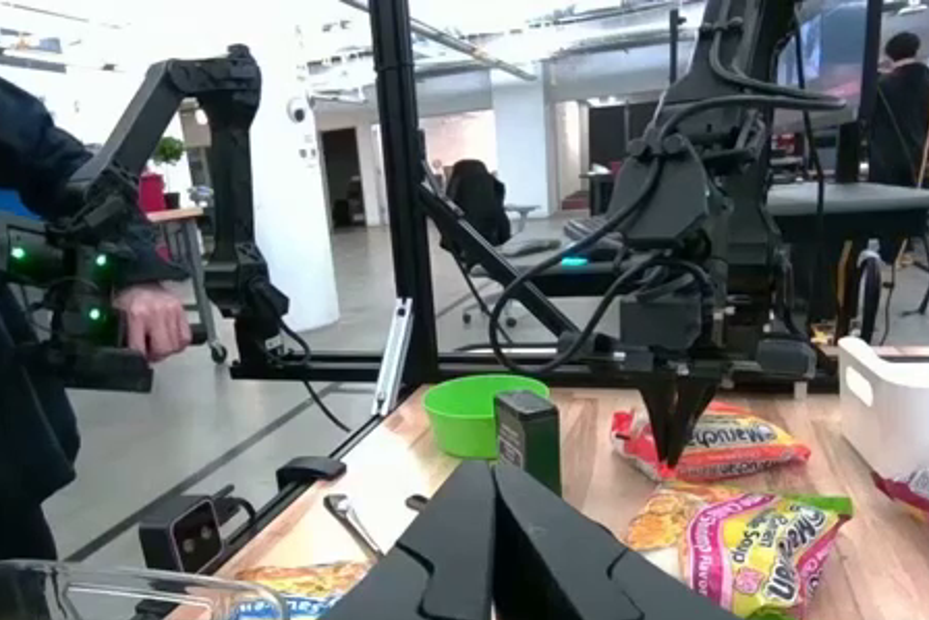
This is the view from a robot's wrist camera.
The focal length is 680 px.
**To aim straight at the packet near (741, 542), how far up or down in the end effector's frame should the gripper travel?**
down: 15.8 cm

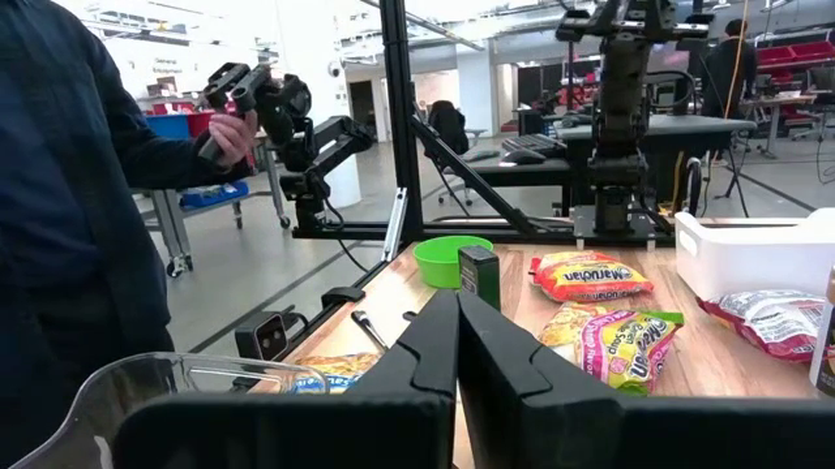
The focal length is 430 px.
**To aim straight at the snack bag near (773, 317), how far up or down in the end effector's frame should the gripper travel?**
down: 15.1 cm

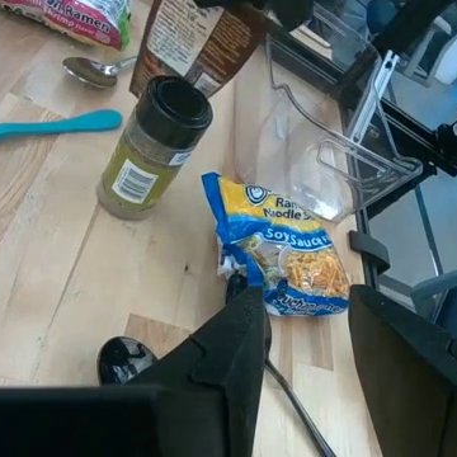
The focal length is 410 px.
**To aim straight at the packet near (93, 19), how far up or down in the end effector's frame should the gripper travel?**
up: 11.0 cm

